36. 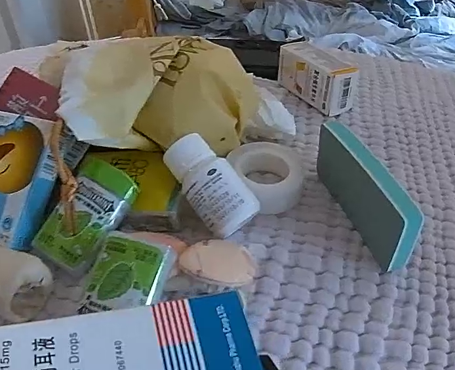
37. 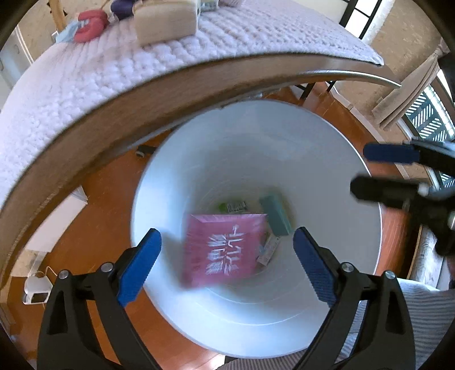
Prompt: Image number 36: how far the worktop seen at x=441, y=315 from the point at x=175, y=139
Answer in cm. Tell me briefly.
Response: Just about 18.9 cm.

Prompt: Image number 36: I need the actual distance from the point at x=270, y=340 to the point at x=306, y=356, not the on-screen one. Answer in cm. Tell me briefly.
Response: Around 2.0 cm, point to point.

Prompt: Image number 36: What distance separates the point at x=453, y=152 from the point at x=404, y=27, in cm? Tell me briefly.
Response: Around 154.8 cm, point to point.

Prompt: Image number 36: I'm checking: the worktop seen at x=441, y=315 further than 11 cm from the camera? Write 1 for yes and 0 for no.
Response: 1

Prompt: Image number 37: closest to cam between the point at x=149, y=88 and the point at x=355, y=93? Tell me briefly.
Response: Should be the point at x=149, y=88.

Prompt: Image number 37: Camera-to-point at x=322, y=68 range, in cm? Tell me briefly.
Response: Close to 8.3 cm.

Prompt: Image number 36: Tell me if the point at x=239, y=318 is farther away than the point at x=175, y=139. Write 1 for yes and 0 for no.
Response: 0

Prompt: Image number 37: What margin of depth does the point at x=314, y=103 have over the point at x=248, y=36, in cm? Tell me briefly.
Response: by 115.1 cm

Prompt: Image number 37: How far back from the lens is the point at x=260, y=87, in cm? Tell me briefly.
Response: Approximately 7.5 cm.

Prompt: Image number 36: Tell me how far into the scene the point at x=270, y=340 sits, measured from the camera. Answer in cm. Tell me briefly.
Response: It's about 18.9 cm away.

